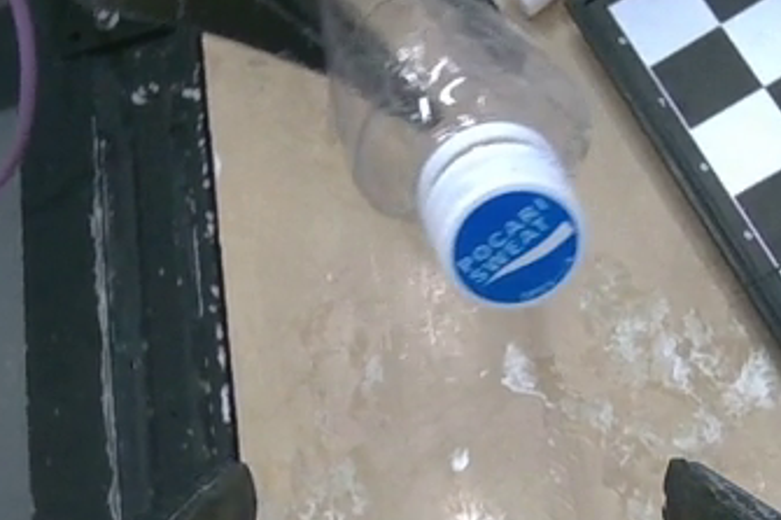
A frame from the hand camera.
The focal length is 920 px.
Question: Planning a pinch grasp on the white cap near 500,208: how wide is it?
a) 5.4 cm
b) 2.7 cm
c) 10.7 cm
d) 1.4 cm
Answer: b

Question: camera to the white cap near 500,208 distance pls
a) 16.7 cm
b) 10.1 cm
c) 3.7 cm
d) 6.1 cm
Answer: a

